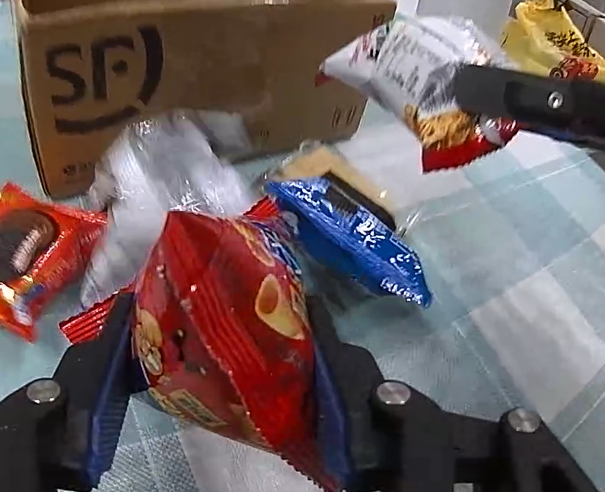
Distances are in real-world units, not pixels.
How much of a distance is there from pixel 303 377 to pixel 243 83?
0.702 feet

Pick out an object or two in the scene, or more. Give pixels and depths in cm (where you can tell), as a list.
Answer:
- blue foil packet (348, 243): 22.3 cm
- red flat chocolate-biscuit packet (12, 258): 19.0 cm
- clear crumpled plastic wrapper (158, 177)

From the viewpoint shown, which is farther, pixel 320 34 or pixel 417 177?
pixel 417 177

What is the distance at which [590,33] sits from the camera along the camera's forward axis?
3.511 feet

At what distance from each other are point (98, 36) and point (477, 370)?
0.909ft

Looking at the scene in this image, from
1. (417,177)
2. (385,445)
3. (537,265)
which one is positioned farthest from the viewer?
(417,177)

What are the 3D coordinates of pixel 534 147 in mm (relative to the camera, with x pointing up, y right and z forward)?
(98, 262, 445)

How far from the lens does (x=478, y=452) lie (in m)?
0.074

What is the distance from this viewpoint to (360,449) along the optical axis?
72 millimetres

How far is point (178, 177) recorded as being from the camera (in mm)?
217

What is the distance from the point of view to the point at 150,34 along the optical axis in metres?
0.205

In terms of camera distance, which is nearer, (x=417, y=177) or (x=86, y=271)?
(x=86, y=271)

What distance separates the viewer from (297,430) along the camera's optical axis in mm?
94

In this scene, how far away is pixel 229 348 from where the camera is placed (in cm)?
9.1

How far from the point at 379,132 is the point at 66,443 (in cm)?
36.5

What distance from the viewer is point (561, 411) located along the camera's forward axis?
23.6 cm

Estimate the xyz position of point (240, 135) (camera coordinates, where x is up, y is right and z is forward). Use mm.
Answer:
(75, -41, 296)

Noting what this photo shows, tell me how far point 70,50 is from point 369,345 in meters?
0.221
